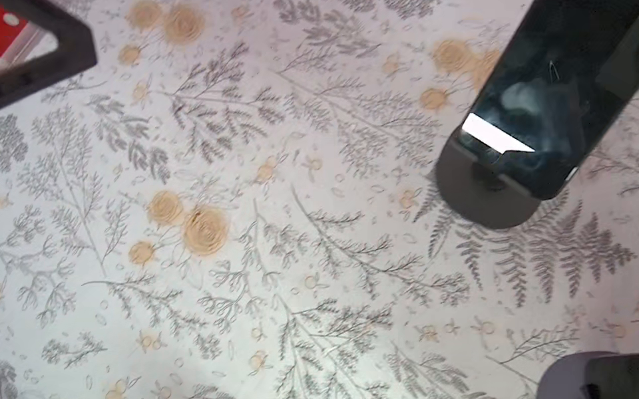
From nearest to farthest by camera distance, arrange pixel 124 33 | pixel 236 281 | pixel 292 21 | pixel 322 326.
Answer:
pixel 322 326, pixel 236 281, pixel 292 21, pixel 124 33

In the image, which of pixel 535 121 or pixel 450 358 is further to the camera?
pixel 450 358

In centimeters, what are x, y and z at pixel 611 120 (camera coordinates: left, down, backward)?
(-16.4, -4.0, -24.5)

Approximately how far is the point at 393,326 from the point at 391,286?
28 millimetres

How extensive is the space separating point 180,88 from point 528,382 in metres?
0.360

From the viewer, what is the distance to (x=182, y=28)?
1.421 ft

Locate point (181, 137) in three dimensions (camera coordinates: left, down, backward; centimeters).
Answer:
(11.7, -4.7, -40.1)

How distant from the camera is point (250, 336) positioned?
0.340m

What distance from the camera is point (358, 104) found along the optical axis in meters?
0.381

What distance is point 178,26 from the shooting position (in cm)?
43.5

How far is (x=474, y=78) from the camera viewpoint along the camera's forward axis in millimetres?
369

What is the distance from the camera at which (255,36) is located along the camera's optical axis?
417mm

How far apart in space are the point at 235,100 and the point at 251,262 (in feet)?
0.440

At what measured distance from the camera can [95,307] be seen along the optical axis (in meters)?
0.370

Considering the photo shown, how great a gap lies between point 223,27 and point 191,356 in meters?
0.269

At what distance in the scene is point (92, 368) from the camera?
1.165 ft

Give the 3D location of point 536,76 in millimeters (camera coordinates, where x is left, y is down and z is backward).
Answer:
(-125, -64, -258)

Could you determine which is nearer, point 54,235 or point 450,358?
point 450,358

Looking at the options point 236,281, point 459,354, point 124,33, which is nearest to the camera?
point 459,354

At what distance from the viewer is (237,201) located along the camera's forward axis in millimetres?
374

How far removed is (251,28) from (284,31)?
31 mm

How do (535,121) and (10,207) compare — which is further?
(10,207)

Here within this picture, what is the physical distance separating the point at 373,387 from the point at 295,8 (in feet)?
1.010
